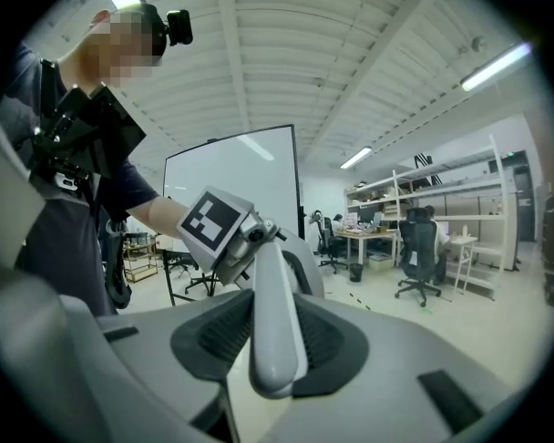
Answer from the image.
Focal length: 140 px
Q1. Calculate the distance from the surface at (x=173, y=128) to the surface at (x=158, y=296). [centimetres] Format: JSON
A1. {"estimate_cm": 300.5}

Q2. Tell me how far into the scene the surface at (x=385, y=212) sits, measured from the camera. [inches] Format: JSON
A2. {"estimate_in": 105.2}

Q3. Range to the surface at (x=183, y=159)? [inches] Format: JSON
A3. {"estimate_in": 39.0}

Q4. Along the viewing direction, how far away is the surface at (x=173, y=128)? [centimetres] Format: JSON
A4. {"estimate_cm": 197.7}

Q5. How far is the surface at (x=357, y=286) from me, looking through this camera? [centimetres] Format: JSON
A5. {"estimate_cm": 186.2}

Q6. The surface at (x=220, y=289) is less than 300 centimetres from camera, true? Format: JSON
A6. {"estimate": true}

